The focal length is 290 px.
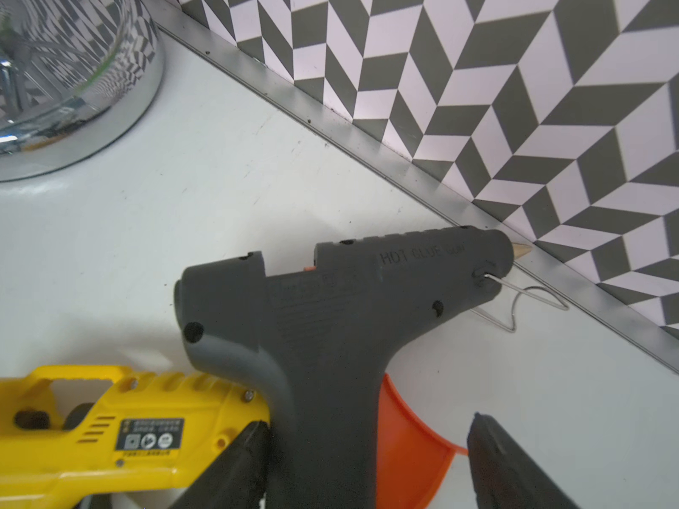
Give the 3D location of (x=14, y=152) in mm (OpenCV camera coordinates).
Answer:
(-159, -46, 144)

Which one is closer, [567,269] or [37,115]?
[37,115]

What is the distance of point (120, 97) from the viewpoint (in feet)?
0.55

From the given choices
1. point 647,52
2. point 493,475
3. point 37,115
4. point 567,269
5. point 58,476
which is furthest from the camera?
point 567,269

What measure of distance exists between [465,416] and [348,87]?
20.9cm

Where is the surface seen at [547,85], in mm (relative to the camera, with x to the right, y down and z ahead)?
(105, -80, 143)

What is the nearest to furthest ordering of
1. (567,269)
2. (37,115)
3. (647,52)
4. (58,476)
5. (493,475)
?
(493,475)
(58,476)
(647,52)
(37,115)
(567,269)

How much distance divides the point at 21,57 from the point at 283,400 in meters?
0.21

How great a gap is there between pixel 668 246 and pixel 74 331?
0.33 metres

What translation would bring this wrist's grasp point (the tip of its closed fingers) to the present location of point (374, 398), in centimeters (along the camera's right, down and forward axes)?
(0.4, -0.9, 0.1)

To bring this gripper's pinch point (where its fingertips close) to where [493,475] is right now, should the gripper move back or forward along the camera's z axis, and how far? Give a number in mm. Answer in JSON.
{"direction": "back", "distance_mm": 26}

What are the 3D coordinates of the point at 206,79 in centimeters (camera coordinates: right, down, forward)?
(-9.4, -11.6, 20.8)

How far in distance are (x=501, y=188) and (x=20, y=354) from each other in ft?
0.94

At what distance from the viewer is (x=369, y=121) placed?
215mm

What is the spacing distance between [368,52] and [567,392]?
23.2cm

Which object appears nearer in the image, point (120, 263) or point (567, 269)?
point (120, 263)

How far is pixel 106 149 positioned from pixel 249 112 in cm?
8.8

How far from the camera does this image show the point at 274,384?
88 mm

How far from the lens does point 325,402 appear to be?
0.09 meters

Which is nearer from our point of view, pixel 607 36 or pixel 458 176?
pixel 607 36

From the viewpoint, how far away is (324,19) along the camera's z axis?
186 millimetres

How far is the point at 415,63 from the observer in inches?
6.98

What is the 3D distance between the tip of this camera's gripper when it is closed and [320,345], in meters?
0.03

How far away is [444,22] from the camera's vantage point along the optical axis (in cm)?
15.0

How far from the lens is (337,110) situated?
222mm

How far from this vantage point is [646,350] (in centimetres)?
18.9

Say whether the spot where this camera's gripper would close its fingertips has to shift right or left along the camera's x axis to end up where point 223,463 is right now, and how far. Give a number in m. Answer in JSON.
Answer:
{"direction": "left", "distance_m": 0.037}
